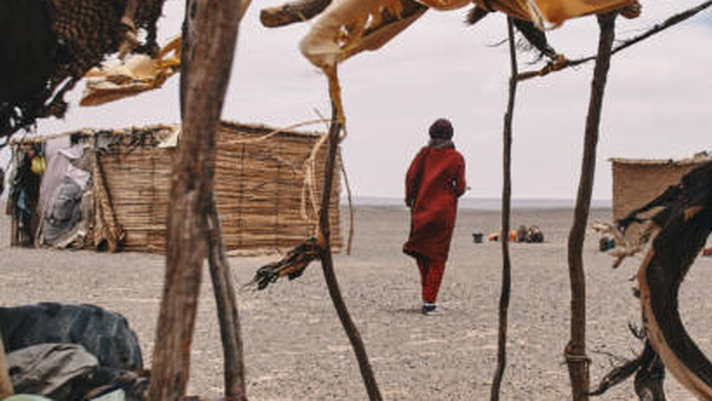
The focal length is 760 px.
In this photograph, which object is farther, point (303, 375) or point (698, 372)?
point (303, 375)

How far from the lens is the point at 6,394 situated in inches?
81.6

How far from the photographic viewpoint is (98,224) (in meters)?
12.3

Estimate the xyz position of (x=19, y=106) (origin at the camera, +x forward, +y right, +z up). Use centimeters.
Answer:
(256, -109, 31)

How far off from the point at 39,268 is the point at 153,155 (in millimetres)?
2389

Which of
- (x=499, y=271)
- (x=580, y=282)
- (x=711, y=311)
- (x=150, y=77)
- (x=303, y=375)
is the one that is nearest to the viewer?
(x=150, y=77)

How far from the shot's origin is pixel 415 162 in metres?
6.99

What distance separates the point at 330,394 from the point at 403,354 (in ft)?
3.46

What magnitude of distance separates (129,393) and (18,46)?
1126 mm

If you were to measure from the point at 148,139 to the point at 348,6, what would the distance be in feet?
32.9

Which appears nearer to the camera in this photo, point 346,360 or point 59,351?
point 59,351

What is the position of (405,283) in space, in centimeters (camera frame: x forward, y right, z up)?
(915, 60, -100)

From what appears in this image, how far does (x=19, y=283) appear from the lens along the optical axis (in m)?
8.45

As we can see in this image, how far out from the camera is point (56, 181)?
1288cm

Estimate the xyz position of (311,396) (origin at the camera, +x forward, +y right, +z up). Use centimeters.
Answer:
(445, -25, -113)

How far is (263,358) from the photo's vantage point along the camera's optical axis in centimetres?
532

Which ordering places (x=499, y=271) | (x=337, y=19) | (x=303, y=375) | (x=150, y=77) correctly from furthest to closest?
(x=499, y=271) → (x=303, y=375) → (x=150, y=77) → (x=337, y=19)

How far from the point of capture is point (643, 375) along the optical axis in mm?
3439

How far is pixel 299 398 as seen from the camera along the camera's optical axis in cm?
439

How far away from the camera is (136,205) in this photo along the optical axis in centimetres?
1191

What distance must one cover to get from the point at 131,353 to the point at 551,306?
5523 mm

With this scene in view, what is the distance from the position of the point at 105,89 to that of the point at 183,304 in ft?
5.40
